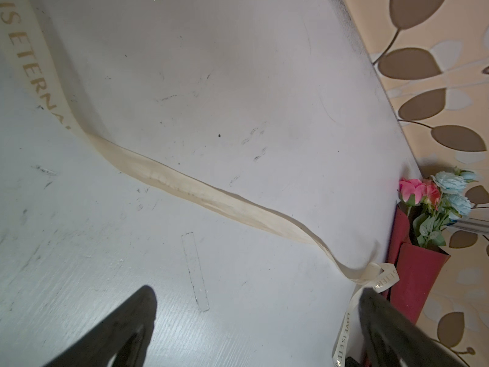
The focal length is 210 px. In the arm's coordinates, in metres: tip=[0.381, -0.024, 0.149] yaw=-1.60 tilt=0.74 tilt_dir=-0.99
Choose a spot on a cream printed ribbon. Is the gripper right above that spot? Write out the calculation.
Cream printed ribbon: pixel (21, 26)
Going straight down, the gripper lands at: (173, 230)
Offset right in the picture: about -0.093 m
Offset up in the picture: about 0.145 m
Picture right, in the arm's axes = (cos(yaw), sin(yaw)) = (cos(-1.60), sin(-1.60)) = (-0.029, -1.000)
Picture up, in the arm's axes = (-sin(yaw), cos(yaw)) = (1.000, -0.029)
Move = offset right * picture right + offset up * picture up = -0.093 * (-0.029, -1.000) + 0.145 * (1.000, -0.029) = (0.148, 0.089) m
Target = tip + move = (0.381, -0.024) + (0.148, 0.089) = (0.529, 0.065) m
Distance to move = sqrt(0.148^2 + 0.089^2) = 0.173 m
Lined up (within 0.02 m)? 0.173 >= 0.02, so no
